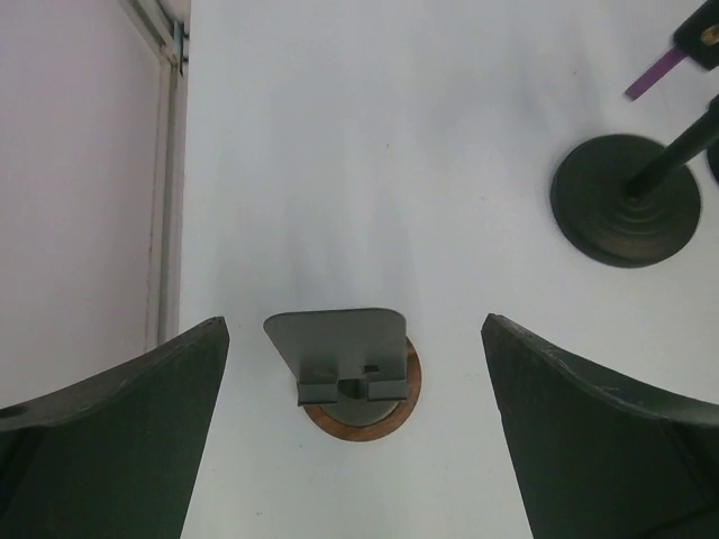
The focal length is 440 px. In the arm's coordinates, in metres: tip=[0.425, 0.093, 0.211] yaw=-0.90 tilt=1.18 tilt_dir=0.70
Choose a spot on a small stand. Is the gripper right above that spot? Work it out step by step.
Small stand: pixel (625, 191)
Where the gripper would land: (373, 352)
Offset right in the picture ≈ 0.193 m
Offset up in the picture ≈ 0.132 m
Picture right, in the arm's axes = (cos(yaw), sin(yaw)) = (cos(-0.90), sin(-0.90)) = (0.622, -0.783)
Picture up, in the arm's axes = (-sin(yaw), cos(yaw)) = (0.783, 0.622)
Move = offset right · picture right + offset up · picture up = 0.193 · (0.622, -0.783) + 0.132 · (0.783, 0.622) = (0.223, -0.069) m
Goal = tip + move = (0.425, 0.093) + (0.223, -0.069) = (0.648, 0.024) m
Length of the move = √(0.223² + (-0.069)²) = 0.233 m
Lined up (within 0.02 m)? 0.233 ≥ 0.02, so no
